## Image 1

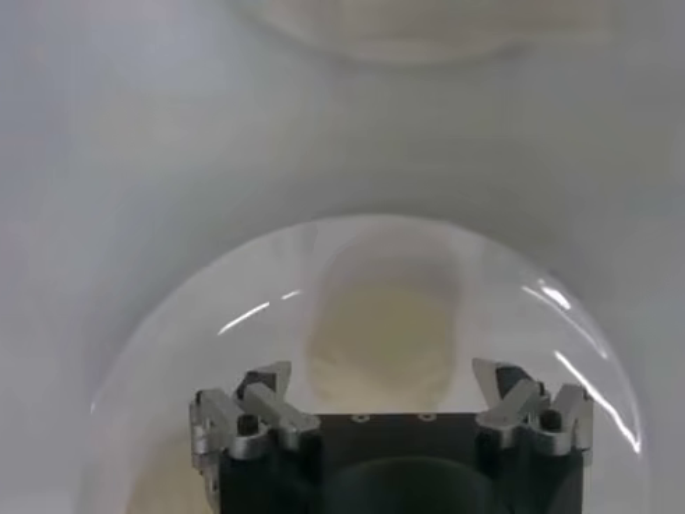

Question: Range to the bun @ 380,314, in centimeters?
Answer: The bun @ 380,314 sits 24.7 cm from the camera.

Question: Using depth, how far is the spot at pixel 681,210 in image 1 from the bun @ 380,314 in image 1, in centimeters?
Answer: Measured in 3D, the distance from the spot at pixel 681,210 in image 1 to the bun @ 380,314 in image 1 is 18.0 cm.

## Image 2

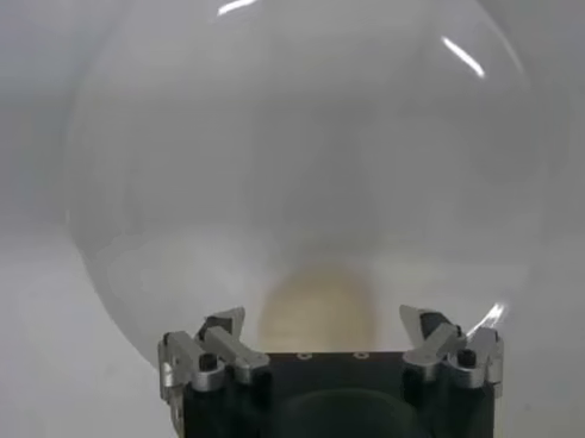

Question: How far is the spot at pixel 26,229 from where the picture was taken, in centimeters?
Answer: In this image, the depth of the spot at pixel 26,229 is roughly 27.2 cm.

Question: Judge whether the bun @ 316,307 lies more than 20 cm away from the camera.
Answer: Yes.

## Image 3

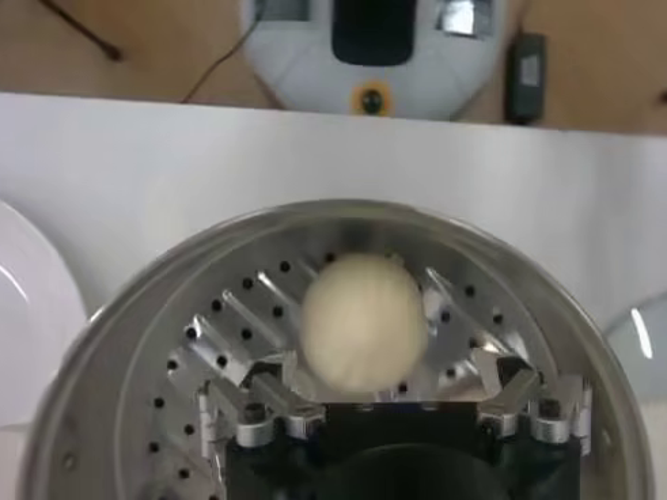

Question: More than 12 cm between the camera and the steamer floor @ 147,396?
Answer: Yes.

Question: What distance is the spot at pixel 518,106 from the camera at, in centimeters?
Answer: The camera sees the spot at pixel 518,106 at a depth of 109.8 cm.

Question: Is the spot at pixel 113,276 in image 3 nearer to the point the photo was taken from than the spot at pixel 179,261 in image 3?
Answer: No.

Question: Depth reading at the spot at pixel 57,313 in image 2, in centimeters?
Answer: The spot at pixel 57,313 in image 2 has a depth from the camera of 27.7 cm.

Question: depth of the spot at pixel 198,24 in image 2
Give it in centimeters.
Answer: In camera coordinates, the spot at pixel 198,24 in image 2 has a depth of 25.2 cm.

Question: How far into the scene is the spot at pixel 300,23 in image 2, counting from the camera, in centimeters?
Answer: From the lens, the spot at pixel 300,23 in image 2 is about 25.7 cm away.

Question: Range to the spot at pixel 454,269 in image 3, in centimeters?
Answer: From where the picture was taken, the spot at pixel 454,269 in image 3 is about 27.0 cm away.

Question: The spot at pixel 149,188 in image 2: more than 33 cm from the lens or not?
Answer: No.

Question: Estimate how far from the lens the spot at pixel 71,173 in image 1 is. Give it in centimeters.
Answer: Measured from the camera, the spot at pixel 71,173 in image 1 is 25.3 cm away.

